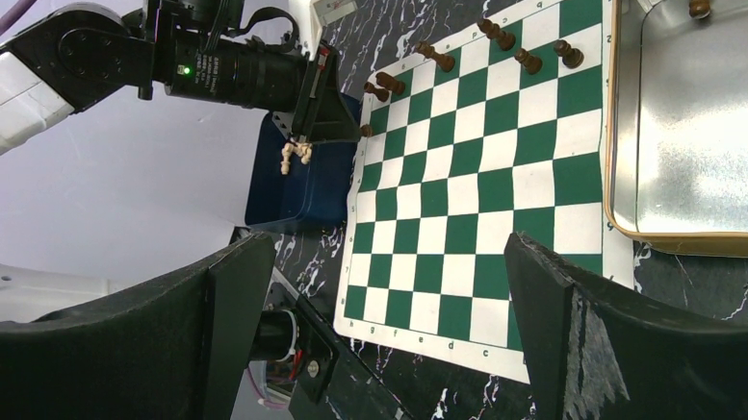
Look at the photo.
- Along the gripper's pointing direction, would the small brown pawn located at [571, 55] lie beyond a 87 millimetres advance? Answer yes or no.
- yes
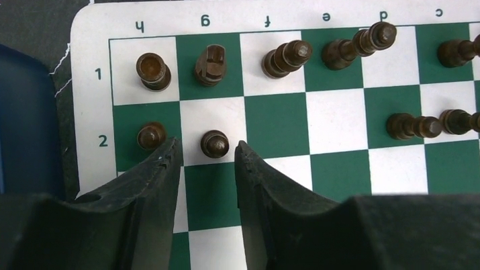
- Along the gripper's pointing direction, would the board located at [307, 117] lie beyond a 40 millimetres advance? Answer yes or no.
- no
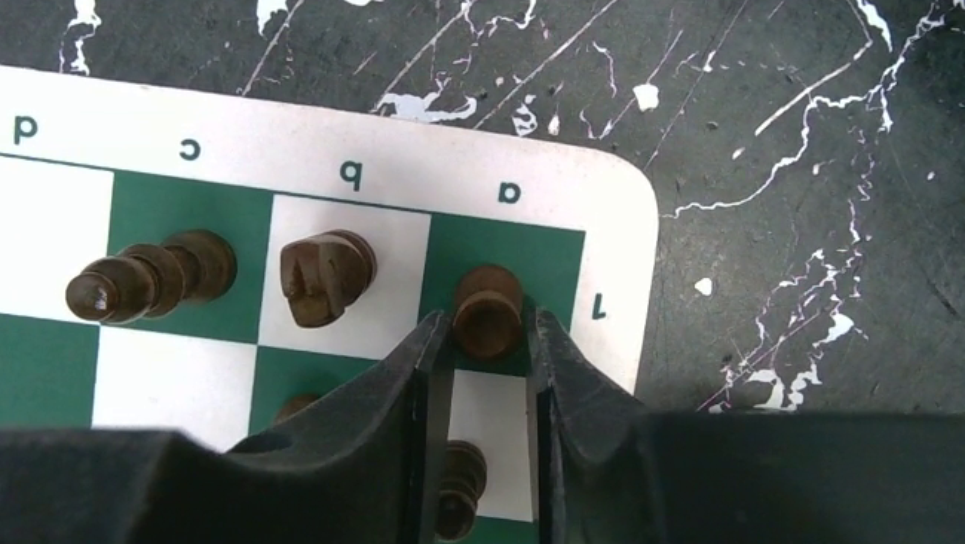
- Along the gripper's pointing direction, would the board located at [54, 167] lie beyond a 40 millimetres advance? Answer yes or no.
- no
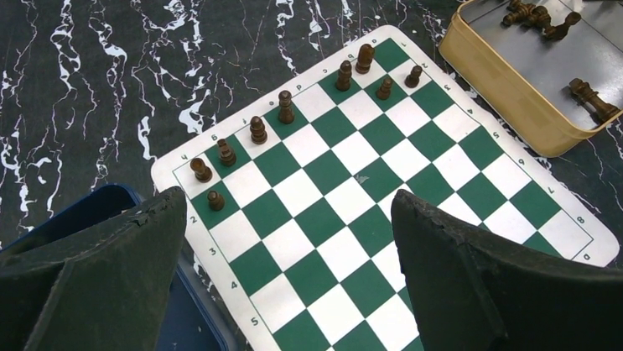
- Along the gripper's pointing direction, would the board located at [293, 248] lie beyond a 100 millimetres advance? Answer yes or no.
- no
